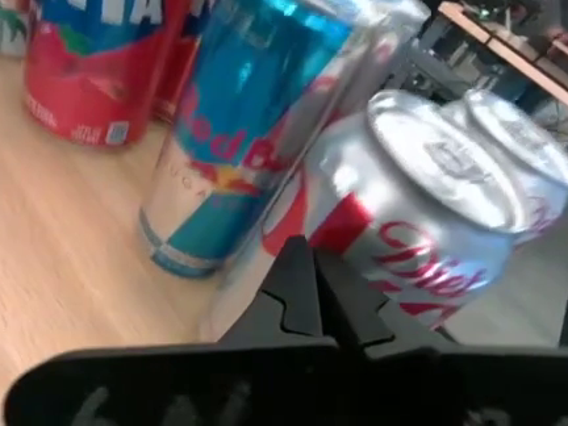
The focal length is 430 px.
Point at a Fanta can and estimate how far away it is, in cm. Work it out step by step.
Pixel: (96, 44)
Edge pixels: (32, 36), (169, 51)
Apparent size = sqrt((169 - 32)^2 + (51 - 36)^2) = 138 px
True size ≈ 5.7 cm
Distance from the camera = focal length * true size / apparent size = 430 * 5.7 / 138 = 17.8 cm
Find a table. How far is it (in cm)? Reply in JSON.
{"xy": [539, 70], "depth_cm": 209.9}
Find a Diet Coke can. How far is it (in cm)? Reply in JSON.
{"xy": [430, 216], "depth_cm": 9.9}
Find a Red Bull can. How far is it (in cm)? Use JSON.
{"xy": [246, 97], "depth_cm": 14.2}
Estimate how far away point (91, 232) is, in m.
0.187
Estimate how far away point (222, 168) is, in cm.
16.1
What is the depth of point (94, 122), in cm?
20.4
